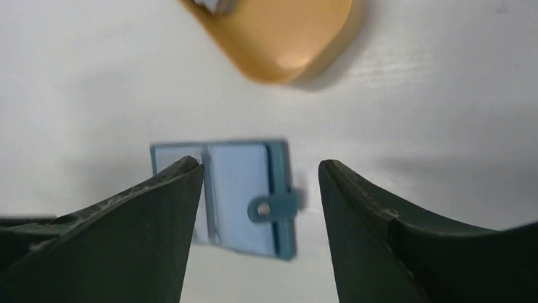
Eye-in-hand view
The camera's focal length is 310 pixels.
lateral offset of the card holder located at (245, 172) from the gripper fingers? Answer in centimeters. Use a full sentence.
The lateral shift required before the jaws line up with the card holder located at (245, 172) is 1.5 cm left.
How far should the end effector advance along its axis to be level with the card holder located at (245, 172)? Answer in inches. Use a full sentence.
The axial distance from the jaws to the card holder located at (245, 172) is 2.4 in.
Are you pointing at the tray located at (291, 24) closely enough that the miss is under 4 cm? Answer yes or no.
Yes.
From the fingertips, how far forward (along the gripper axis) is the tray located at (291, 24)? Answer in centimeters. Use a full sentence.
The along-axis distance from the fingertips to the tray located at (291, 24) works out to 14.2 cm.
